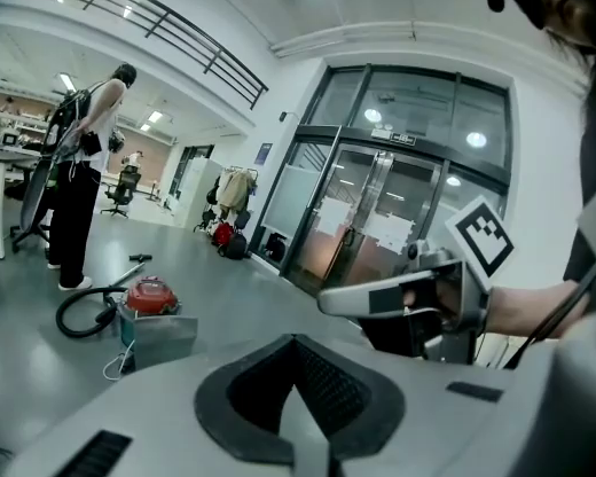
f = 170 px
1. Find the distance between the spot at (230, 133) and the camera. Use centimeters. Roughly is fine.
It's roughly 395 centimeters from the lens.
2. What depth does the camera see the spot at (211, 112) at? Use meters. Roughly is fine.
2.87 meters from the camera.
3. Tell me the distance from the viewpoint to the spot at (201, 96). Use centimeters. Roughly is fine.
Its depth is about 243 centimeters.
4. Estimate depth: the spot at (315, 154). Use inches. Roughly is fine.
119 inches.
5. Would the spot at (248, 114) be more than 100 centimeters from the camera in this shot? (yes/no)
Yes.
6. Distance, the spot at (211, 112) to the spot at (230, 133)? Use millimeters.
Estimated: 1097 millimeters.
